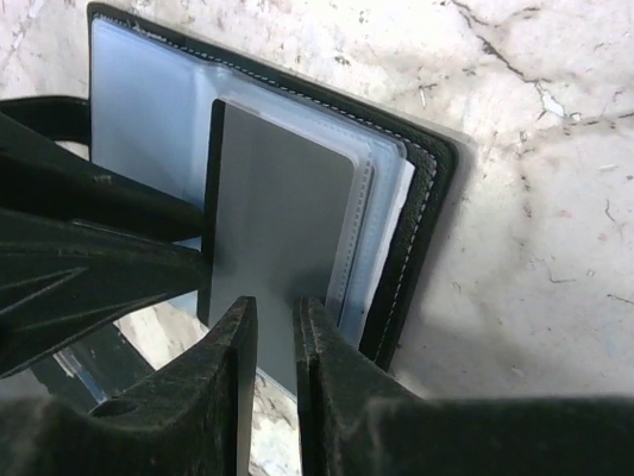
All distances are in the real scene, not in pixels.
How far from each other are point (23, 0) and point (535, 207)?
0.245 m

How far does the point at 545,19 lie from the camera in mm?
103

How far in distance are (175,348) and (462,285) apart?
0.148m

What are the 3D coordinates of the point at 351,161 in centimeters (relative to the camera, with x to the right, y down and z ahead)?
(0.9, -1.9, 13.1)

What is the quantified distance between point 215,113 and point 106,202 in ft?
0.147

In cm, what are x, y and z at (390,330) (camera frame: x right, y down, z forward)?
(2.0, 2.5, 14.1)

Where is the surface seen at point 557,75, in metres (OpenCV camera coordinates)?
(0.048, -0.033, 0.105)

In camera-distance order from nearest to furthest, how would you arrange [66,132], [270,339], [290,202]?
[290,202] → [270,339] → [66,132]

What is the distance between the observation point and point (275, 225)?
6.09 inches

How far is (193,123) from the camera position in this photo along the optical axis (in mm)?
166

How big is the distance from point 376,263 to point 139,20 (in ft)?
0.400

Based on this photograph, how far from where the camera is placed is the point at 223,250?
0.173m

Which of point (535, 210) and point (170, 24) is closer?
point (535, 210)

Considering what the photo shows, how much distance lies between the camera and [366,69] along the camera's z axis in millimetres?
131

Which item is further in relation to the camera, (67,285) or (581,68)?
(67,285)

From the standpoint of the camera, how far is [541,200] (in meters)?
0.113

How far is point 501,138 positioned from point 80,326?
13.6 cm

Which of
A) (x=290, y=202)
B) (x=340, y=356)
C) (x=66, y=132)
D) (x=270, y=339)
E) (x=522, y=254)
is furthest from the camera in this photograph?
(x=66, y=132)

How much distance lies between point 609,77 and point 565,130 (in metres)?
0.012

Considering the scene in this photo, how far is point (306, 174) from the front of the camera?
141 mm

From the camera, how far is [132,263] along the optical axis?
151 mm

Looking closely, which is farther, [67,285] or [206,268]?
[206,268]

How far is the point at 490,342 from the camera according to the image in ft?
0.426
